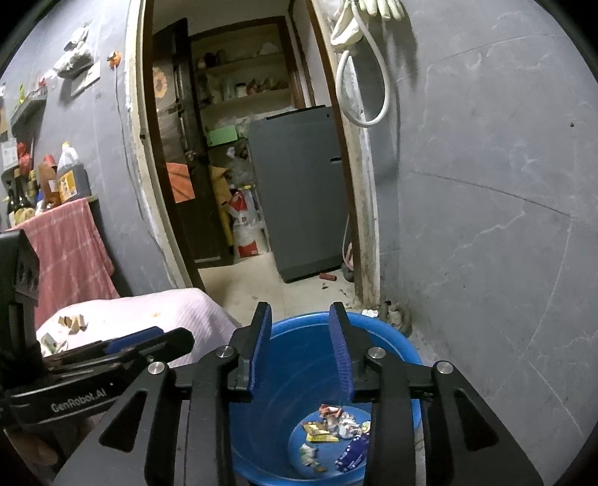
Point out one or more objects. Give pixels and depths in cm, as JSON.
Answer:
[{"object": "basin", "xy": [396, 340], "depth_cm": 26.1}, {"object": "mat", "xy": [179, 310], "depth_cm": 27.5}]

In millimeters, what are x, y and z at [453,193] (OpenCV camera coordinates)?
(383, -135, 453)

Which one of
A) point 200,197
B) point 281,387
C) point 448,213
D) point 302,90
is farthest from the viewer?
point 302,90

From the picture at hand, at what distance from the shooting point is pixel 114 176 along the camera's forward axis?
58.2 cm

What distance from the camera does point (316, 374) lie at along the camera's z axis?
38.3 centimetres

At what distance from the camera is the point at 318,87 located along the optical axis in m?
1.318

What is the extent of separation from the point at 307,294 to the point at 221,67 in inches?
77.24

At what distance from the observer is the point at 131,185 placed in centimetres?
61.1

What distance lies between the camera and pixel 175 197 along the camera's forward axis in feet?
4.632

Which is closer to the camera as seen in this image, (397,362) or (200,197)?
(397,362)

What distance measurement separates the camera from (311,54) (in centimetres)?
119.5

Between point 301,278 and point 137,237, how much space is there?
873 millimetres

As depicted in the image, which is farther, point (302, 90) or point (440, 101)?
point (302, 90)

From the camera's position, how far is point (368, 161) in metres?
0.687

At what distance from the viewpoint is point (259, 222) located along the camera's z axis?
1.672 meters

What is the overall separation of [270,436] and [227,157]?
1678 mm

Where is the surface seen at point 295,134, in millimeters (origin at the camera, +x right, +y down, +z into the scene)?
(-5, -532, 971)

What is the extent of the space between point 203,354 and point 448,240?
606 millimetres
